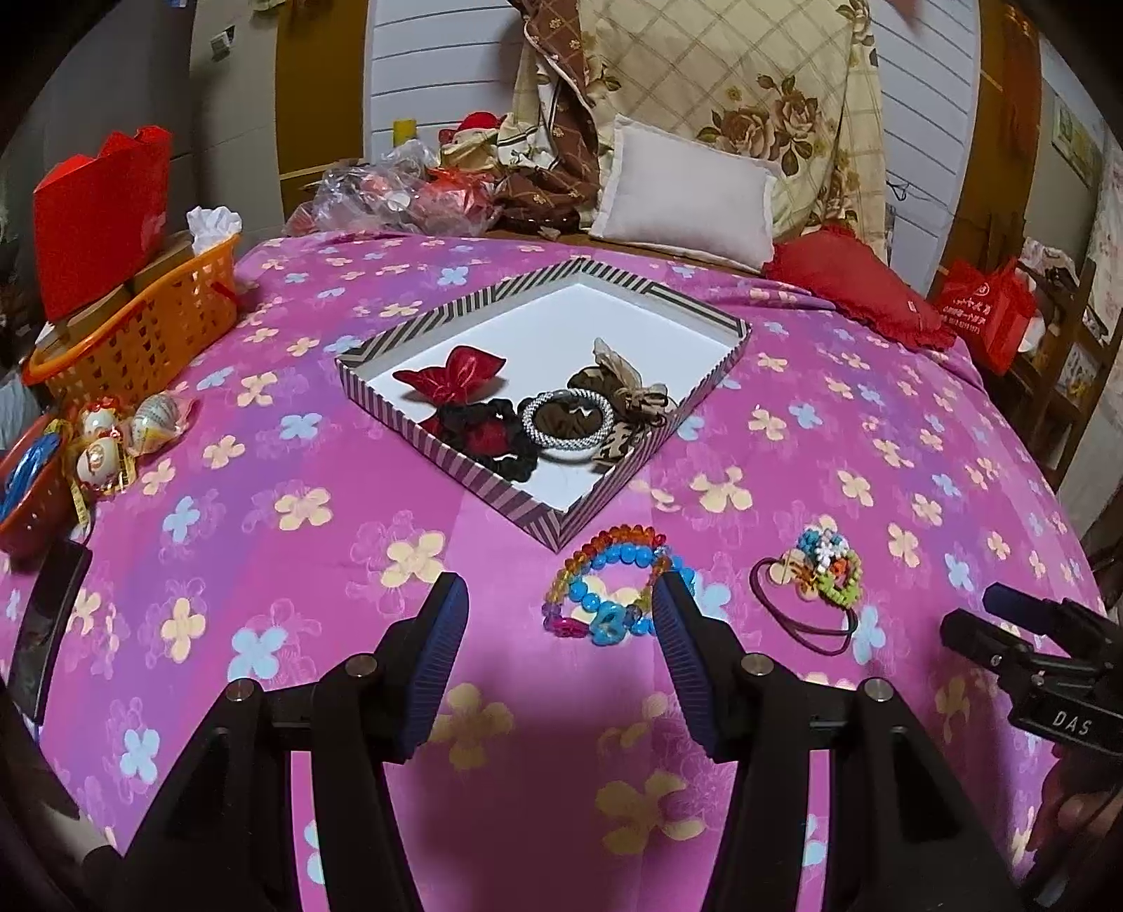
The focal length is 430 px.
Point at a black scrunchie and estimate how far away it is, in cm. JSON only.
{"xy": [516, 464], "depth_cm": 26.6}
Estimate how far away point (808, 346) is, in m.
0.47
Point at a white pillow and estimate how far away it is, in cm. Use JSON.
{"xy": [676, 194], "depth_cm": 76.6}
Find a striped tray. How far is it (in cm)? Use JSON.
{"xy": [552, 524], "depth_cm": 21.9}
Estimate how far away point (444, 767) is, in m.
0.15
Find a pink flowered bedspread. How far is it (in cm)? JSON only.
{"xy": [267, 549], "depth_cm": 21.5}
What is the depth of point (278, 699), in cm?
6.5
